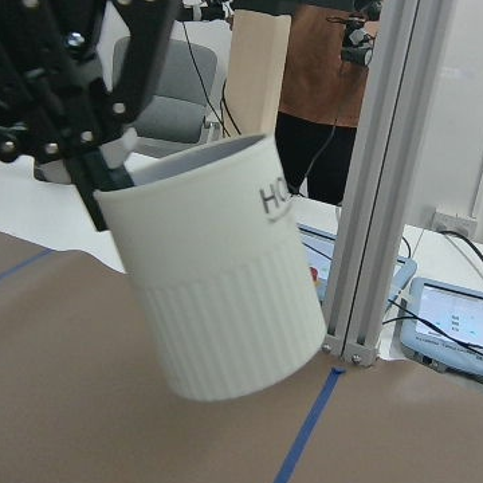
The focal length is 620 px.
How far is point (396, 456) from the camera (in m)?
0.534
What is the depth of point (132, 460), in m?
0.491
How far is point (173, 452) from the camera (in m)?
0.505
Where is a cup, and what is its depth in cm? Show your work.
Pixel: (203, 230)
Edge pixels: (139, 302), (299, 239)
Size in pixels = sqrt((299 - 139)^2 + (302 - 239)^2) = 172 px
True size ≈ 7.0 cm
Depth = focal length * true size / size in pixels = 620 * 7.0 / 172 = 25.2 cm
